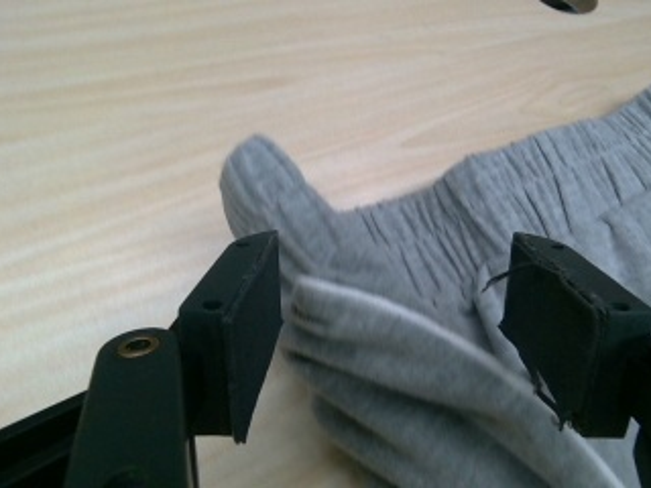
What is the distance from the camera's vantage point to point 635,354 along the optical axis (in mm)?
67

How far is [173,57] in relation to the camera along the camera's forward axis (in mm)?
223

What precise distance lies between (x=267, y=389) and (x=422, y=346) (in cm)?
7.9

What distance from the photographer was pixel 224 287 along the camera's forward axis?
0.077 meters

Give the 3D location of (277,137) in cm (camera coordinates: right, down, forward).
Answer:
(-2.2, -4.9, 20.4)

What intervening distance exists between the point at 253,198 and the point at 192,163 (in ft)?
0.285

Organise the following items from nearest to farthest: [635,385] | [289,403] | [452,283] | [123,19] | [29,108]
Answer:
[635,385] < [289,403] < [452,283] < [29,108] < [123,19]

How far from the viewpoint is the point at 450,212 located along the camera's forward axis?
0.611ft

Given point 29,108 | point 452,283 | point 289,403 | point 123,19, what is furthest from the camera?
point 123,19

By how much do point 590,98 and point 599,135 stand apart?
0.040 metres

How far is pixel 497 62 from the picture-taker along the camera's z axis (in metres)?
0.243

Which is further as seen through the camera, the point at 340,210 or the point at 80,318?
the point at 340,210

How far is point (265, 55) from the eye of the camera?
22.9cm

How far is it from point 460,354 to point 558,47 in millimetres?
245

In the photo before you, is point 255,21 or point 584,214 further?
point 255,21

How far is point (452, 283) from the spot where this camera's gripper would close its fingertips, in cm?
6.9

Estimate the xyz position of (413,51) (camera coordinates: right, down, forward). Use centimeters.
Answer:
(4.9, -10.6, 24.0)

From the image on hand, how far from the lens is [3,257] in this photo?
0.168m

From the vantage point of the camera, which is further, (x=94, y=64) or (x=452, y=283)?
(x=94, y=64)

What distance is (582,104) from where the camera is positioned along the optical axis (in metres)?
0.232

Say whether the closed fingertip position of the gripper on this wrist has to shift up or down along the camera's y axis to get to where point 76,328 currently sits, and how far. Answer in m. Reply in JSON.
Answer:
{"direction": "down", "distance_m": 0.022}

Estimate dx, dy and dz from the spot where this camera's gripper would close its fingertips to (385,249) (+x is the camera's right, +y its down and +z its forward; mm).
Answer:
(7, -5, 66)

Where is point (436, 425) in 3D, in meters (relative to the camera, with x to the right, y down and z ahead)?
(0.025, 0.041, 0.098)

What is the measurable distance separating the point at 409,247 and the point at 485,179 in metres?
0.046

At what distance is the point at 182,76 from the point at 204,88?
0.013 m

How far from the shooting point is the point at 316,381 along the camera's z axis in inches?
4.41

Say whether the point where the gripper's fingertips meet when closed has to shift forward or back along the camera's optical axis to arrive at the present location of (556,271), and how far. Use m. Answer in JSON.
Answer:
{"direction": "back", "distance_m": 0.032}
